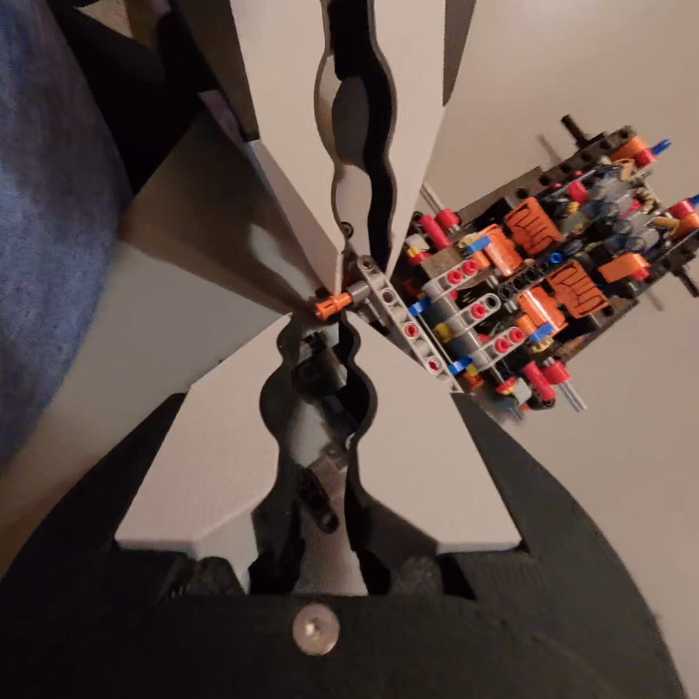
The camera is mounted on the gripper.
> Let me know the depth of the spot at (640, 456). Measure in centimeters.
Looks like 21.0 centimeters.
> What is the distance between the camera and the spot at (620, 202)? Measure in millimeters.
That's 164 millimeters.
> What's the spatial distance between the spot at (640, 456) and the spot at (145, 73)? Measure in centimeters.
Around 33.7 centimeters, point to point.
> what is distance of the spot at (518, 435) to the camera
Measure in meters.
Around 0.192 meters.
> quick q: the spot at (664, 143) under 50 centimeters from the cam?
Yes
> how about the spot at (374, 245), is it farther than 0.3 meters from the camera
No
